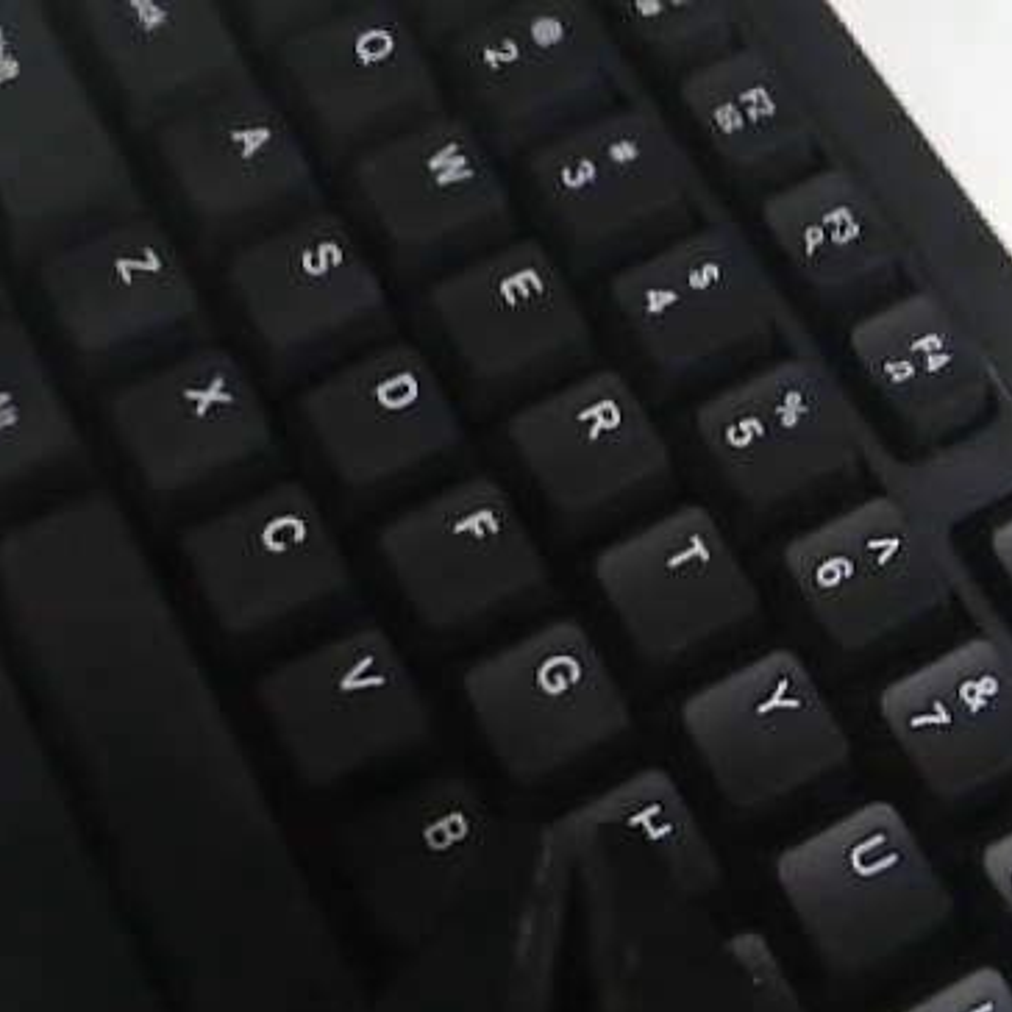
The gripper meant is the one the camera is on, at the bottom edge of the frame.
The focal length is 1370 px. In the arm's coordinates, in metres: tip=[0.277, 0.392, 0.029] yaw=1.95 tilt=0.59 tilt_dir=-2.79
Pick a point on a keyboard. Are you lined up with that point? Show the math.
Keyboard: at (326, 437)
Where the gripper would land: (559, 991)
Error right in the image ≈ -0.027 m
Error up in the image ≈ 0.059 m
Image right, in the arm's axes = (cos(yaw), sin(yaw)) = (cos(1.95), sin(1.95)) = (-0.370, 0.929)
Image up, in the arm's axes = (-sin(yaw), cos(yaw)) = (-0.929, -0.370)
Move = error right · image right + error up · image up = -0.027 · (-0.370, 0.929) + 0.059 · (-0.929, -0.370) = (-0.045, -0.047) m
Target = tip + move = (0.277, 0.392) + (-0.045, -0.047) = (0.232, 0.345) m
Length of the move = √((-0.045)² + (-0.047)²) = 0.065 m
Lined up (within 0.02 m)? 0.065 ≥ 0.02, so no
